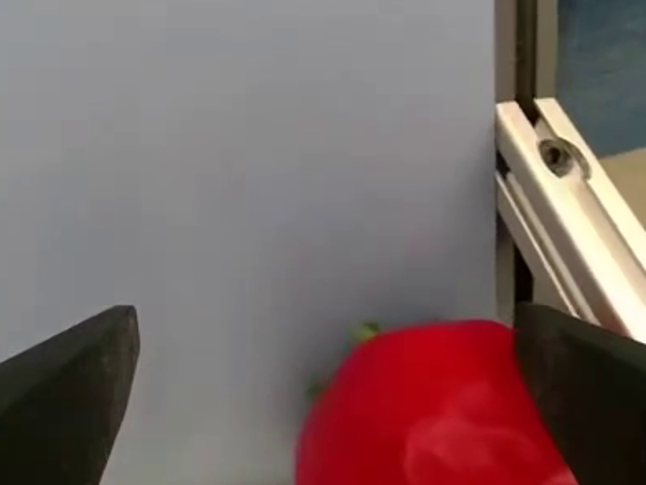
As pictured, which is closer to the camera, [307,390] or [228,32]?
[228,32]

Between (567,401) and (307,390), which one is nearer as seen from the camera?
(567,401)

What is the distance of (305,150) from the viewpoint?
13.4 centimetres

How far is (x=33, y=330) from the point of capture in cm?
12.6

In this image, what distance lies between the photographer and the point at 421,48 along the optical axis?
0.137m

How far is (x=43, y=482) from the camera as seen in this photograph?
70 mm

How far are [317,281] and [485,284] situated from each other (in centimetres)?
5.1

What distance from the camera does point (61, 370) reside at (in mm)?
74

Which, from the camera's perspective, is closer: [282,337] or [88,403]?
[88,403]

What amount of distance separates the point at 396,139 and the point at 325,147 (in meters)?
0.019

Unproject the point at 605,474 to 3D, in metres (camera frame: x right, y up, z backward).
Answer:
(0.043, -0.035, -0.085)

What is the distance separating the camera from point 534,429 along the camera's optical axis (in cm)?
11.2

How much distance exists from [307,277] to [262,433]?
47 millimetres

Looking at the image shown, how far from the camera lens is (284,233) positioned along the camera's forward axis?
0.453ft

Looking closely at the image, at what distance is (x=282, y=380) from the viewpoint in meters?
0.149

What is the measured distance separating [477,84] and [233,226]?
7.4 cm

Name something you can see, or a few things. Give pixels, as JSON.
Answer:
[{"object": "red fruit", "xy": [445, 429]}]

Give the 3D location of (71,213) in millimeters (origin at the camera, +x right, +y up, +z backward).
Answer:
(-60, 7, -122)
